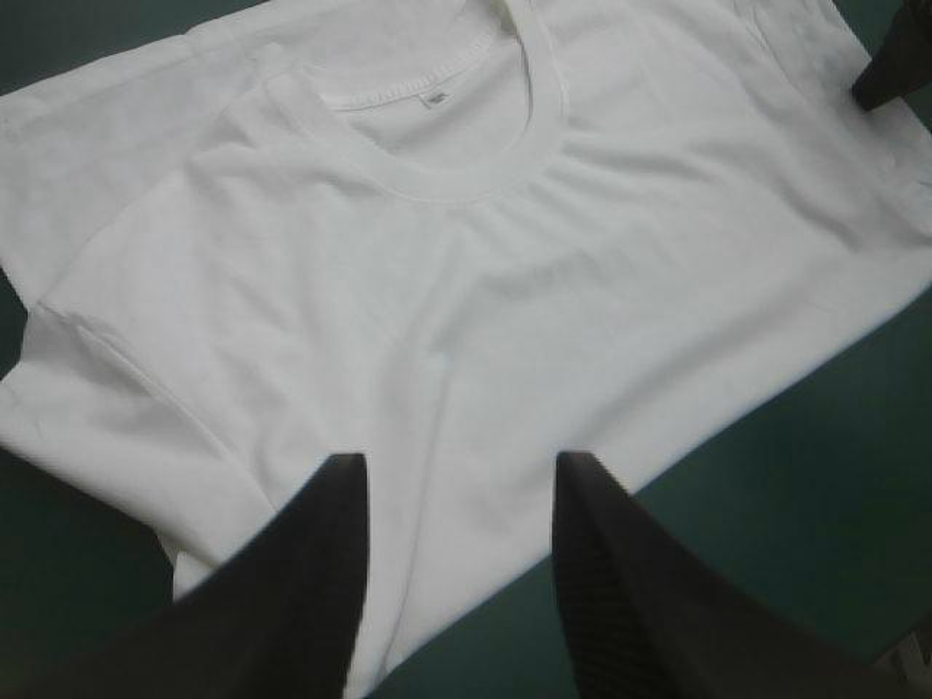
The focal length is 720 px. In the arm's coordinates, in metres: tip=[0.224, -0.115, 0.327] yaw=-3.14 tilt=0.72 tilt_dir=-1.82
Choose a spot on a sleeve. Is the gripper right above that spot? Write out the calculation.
Sleeve: pixel (82, 411)
Spot straight below the gripper: (360, 542)
Offset right in the picture ≈ -0.130 m
Offset up in the picture ≈ 0.062 m
Picture right, in the arm's axes = (cos(yaw), sin(yaw)) = (cos(-3.14), sin(-3.14)) = (-1.000, -0.002)
Picture up, in the arm's axes = (-sin(yaw), cos(yaw)) = (0.002, -1.000)
Move = offset right × picture right + offset up × picture up = -0.130 × (-1.000, -0.002) + 0.062 × (0.002, -1.000) = (0.130, -0.062) m
Target = tip + move = (0.224, -0.115) + (0.130, -0.062) = (0.354, -0.177) m
Distance to move = √(0.130² + (-0.062)²) = 0.144 m
Lined up (within 0.02 m)? 0.144 ≥ 0.02, so no
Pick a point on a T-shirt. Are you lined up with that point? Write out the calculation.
T-shirt: pixel (490, 239)
Spot straight below the gripper: (360, 542)
Offset right in the picture ≈ 0.072 m
Offset up in the picture ≈ 0.168 m
Picture right, in the arm's axes = (cos(yaw), sin(yaw)) = (cos(-3.14), sin(-3.14)) = (-1.000, -0.002)
Picture up, in the arm's axes = (-sin(yaw), cos(yaw)) = (0.002, -1.000)
Move = offset right × picture right + offset up × picture up = 0.072 × (-1.000, -0.002) + 0.168 × (0.002, -1.000) = (-0.072, -0.168) m
Target = tip + move = (0.224, -0.115) + (-0.072, -0.168) = (0.152, -0.283) m
Distance to move = √((-0.072)² + (-0.168)²) = 0.183 m
Lined up (within 0.02 m)? 0.183 ≥ 0.02, so no
